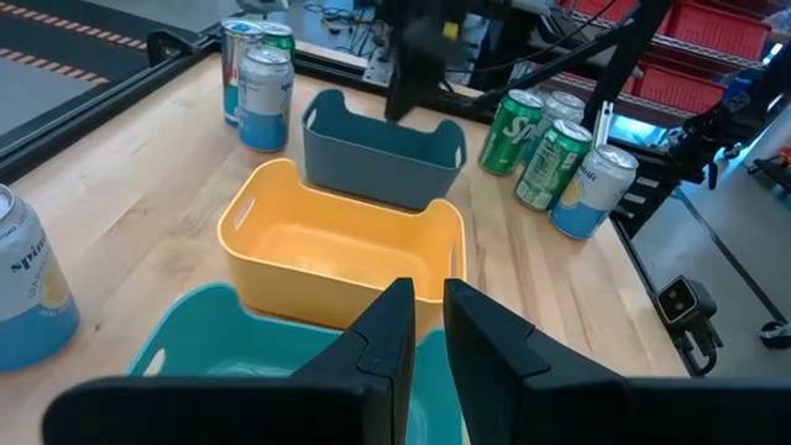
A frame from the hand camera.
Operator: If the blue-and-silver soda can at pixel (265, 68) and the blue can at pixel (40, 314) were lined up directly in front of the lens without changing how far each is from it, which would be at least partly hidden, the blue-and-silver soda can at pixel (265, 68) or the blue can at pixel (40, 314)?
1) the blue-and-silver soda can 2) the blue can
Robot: 1
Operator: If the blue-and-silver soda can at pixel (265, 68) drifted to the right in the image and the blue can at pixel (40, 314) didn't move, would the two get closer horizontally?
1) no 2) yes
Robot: 1
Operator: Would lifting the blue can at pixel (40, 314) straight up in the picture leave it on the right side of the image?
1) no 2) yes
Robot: 1
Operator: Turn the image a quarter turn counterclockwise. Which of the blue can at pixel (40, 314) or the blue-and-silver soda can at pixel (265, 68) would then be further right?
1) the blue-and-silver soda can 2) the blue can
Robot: 2
